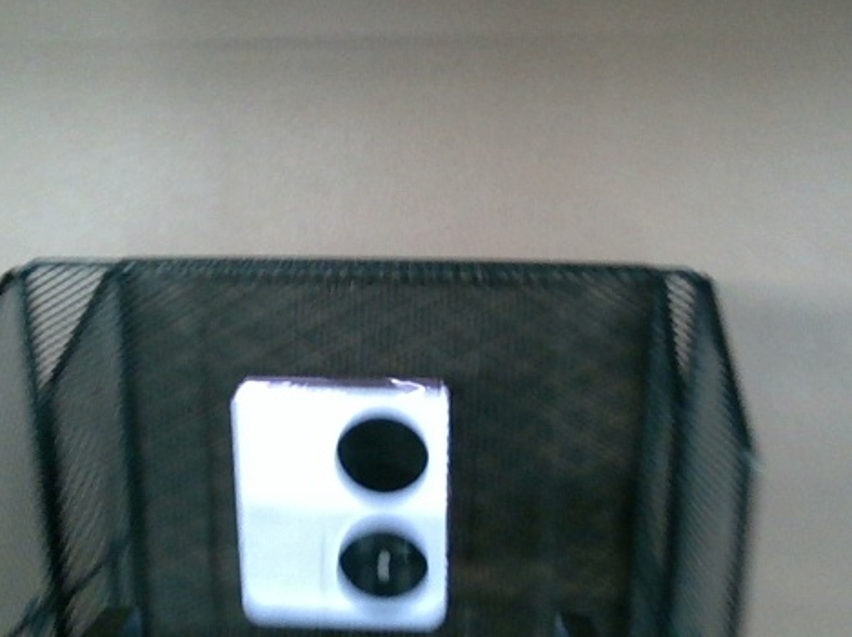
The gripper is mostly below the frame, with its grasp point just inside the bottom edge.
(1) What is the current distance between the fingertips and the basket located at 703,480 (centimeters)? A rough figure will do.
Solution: 14
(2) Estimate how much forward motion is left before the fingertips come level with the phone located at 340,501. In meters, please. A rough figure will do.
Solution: 0.14
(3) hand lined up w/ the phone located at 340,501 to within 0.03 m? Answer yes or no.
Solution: Yes
